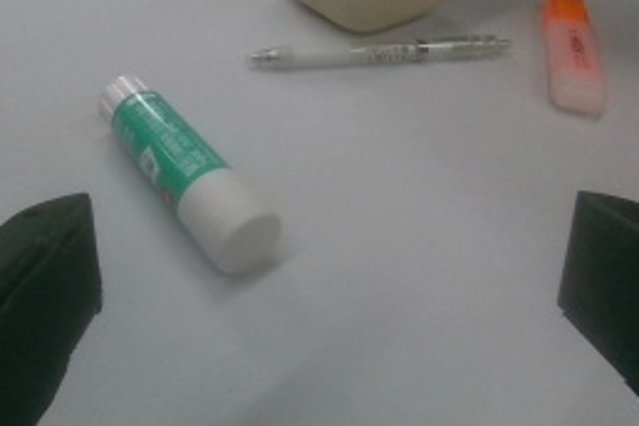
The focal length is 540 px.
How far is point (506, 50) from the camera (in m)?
0.31
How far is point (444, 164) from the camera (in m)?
0.23
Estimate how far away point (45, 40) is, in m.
0.29
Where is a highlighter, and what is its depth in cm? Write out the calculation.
Position in the image: (573, 73)
Opposite edges: (548, 56), (597, 52)
Apparent size = √((597 - 548)² + (56 - 52)²) = 49 px
Actual size ≈ 2.6 cm
Distance from the camera = focal length × actual size / apparent size = 540 × 2.6 / 49 = 28.7 cm
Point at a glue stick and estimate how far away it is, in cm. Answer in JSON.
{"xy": [231, 224], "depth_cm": 16.9}
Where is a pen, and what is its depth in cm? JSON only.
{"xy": [471, 45], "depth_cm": 29.4}
